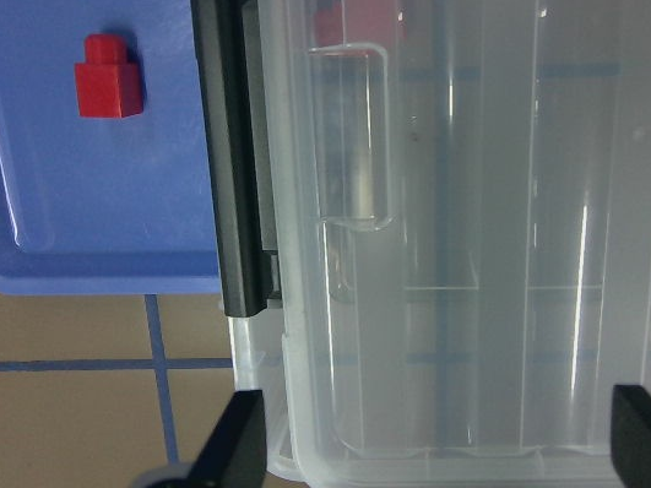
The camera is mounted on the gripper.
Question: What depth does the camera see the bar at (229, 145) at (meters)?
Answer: 0.255

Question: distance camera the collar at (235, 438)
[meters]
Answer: not in frame

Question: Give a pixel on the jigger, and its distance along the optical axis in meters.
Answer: no jigger in this image

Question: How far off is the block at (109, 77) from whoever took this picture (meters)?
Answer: 0.401

